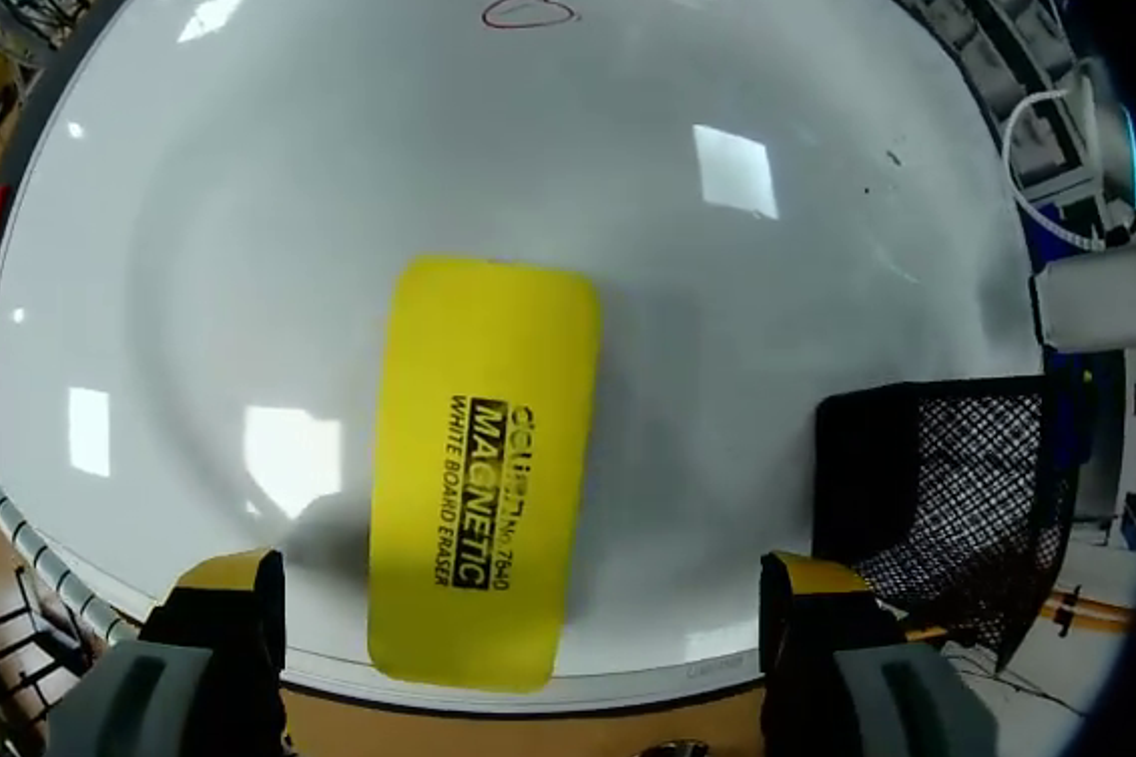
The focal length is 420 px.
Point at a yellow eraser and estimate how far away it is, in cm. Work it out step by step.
Pixel: (492, 342)
Endpoints: (373, 461), (580, 487)
Size in the image = sqrt((580 - 373)**2 + (487 - 461)**2) = 209 px
Physical size ~ 4.9 cm
Distance = focal length * physical size / size in the image = 420 * 4.9 / 209 = 9.8 cm
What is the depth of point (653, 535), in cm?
12.3
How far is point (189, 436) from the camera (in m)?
0.11
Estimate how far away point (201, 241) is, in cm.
11.5
